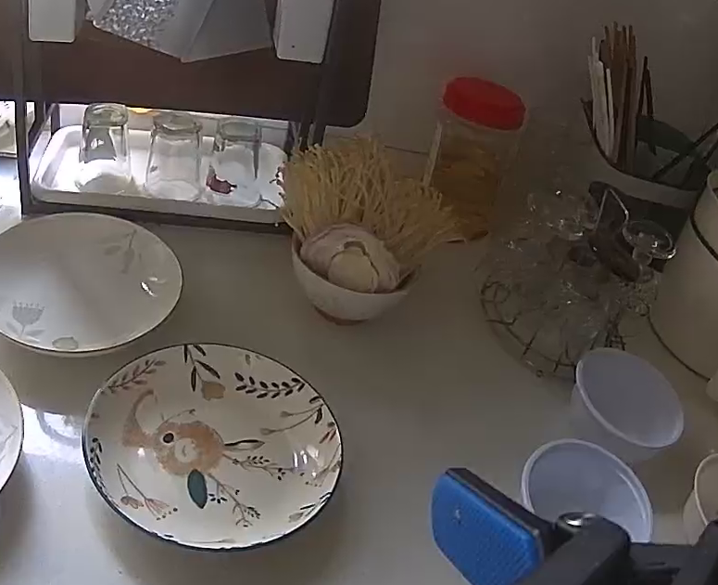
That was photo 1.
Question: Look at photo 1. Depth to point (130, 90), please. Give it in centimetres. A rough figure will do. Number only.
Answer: 66

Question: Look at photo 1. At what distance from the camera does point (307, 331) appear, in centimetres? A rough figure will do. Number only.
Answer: 62

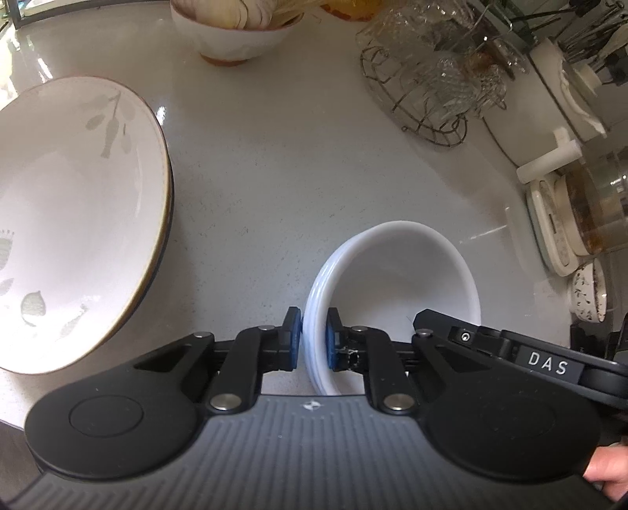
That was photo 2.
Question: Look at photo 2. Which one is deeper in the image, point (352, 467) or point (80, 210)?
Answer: point (80, 210)

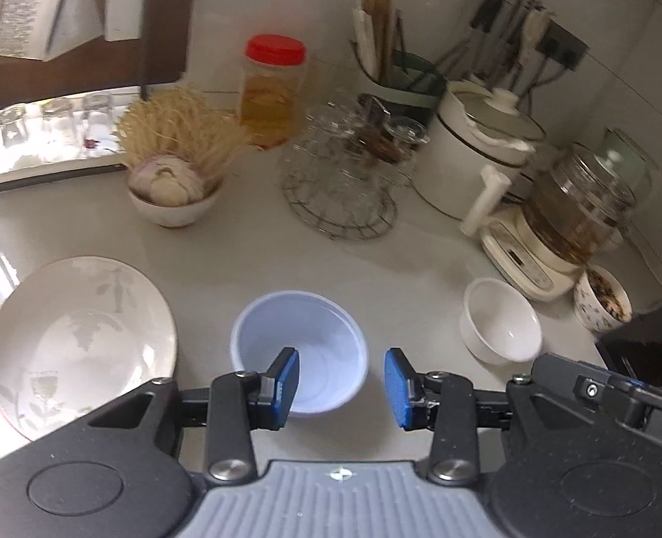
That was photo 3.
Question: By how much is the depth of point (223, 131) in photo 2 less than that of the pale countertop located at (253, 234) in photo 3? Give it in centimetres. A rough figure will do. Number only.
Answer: 25

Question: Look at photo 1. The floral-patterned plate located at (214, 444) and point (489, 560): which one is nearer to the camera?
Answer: point (489, 560)

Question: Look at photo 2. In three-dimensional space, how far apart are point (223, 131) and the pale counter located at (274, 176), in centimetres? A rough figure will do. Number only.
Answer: 6

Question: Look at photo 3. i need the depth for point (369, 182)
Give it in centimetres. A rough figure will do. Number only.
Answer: 44

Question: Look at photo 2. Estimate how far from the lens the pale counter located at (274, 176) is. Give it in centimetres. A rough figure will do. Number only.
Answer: 22

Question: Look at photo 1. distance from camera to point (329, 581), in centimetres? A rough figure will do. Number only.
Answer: 44

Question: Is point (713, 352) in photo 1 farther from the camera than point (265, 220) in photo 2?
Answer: Yes.

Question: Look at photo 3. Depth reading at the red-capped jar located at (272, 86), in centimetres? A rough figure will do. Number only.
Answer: 51

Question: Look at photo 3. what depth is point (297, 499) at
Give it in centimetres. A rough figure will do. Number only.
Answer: 5

